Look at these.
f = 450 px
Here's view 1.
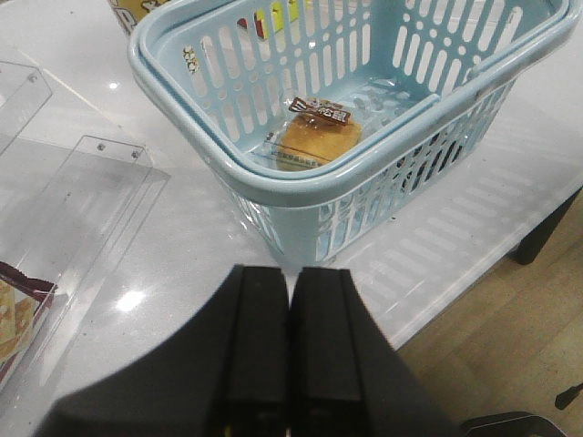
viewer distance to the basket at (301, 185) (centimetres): 25.4
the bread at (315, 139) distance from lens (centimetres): 45.5
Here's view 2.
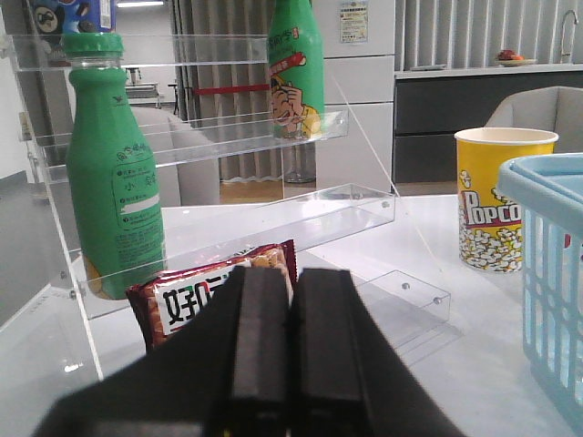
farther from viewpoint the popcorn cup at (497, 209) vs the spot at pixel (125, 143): popcorn cup at (497, 209)
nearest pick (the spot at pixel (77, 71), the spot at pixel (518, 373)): spot at pixel (77, 71)
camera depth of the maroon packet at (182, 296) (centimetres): 33.6
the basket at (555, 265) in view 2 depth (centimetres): 33.4
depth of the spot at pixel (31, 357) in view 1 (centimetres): 40.1
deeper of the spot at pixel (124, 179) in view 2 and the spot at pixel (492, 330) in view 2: spot at pixel (492, 330) in view 2
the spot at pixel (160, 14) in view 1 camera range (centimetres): 36.1
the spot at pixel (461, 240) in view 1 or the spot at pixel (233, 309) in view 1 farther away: spot at pixel (461, 240) in view 1
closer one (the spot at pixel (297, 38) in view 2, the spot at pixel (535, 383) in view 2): spot at pixel (535, 383) in view 2
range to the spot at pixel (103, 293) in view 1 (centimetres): 43.2
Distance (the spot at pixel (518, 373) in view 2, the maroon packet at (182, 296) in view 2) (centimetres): 30.7
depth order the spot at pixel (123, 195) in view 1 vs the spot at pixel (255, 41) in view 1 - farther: spot at pixel (123, 195) in view 1
